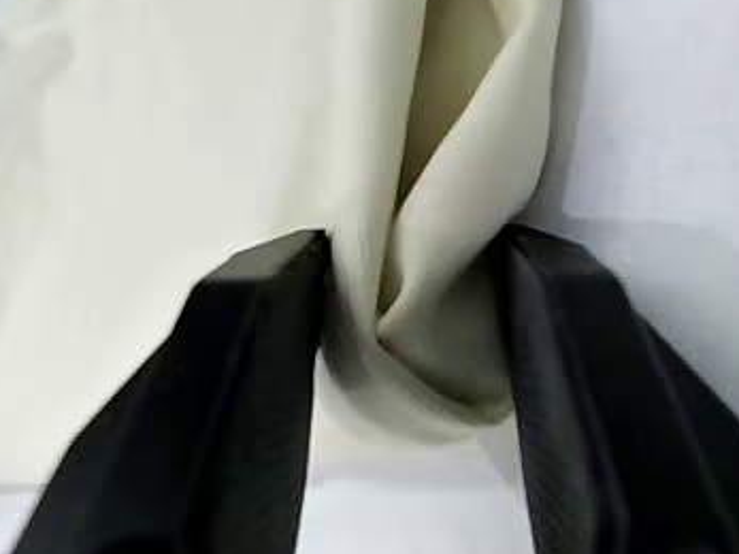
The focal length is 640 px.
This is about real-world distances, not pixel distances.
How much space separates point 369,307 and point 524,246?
2.3 cm

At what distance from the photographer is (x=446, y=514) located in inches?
3.89

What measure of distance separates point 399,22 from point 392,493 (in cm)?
7.5

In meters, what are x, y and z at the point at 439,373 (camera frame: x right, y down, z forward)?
(0.010, 0.013, 0.089)

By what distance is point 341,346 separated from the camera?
89mm

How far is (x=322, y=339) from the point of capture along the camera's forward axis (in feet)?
0.297

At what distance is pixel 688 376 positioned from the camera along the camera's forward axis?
2.32 inches

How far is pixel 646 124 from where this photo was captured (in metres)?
0.085

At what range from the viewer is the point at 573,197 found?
0.298 ft

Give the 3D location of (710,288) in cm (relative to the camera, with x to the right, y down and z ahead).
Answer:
(4.2, 0.2, 7.6)

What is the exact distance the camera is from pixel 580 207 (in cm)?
9.0

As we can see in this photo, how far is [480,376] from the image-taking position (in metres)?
0.089

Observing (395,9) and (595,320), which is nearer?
(595,320)

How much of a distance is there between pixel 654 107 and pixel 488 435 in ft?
0.170

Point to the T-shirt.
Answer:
(226, 60)

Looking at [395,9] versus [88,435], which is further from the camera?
[395,9]
